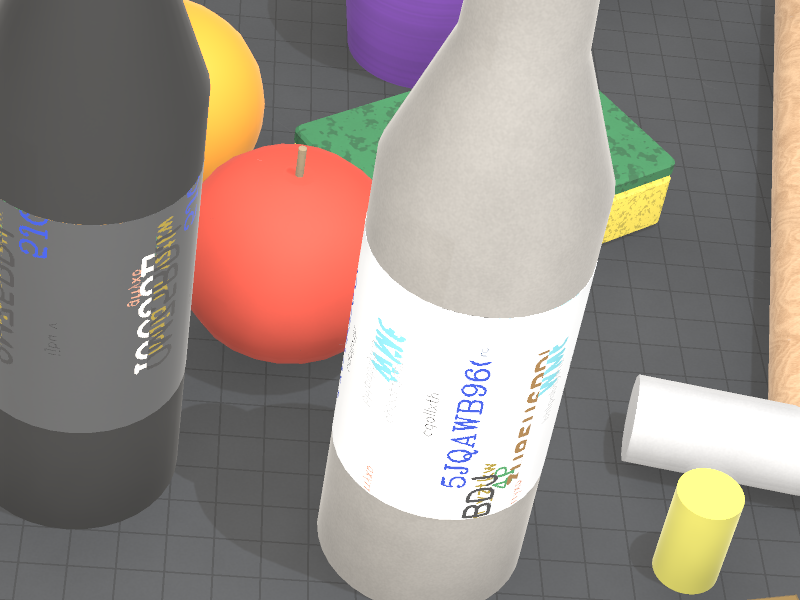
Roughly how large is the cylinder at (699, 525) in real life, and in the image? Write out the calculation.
Real size ≈ 3.8 cm
Edge pixels: (678, 591), (718, 471)
Size in the image = √((718 - 678)² + (591 - 471)²) = 126 px
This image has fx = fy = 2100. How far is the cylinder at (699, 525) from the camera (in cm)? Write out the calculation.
Distance from the camera = focal length × real size / size in the image = 2100 × 3.8 / 126 = 63.3 cm
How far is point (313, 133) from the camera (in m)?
0.697
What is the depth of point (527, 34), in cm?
47.4
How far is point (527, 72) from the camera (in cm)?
48.1
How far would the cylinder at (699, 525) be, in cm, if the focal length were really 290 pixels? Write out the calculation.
Distance from the camera = focal length × real size / size in the image = 290 × 3.8 / 126 = 8.7 cm
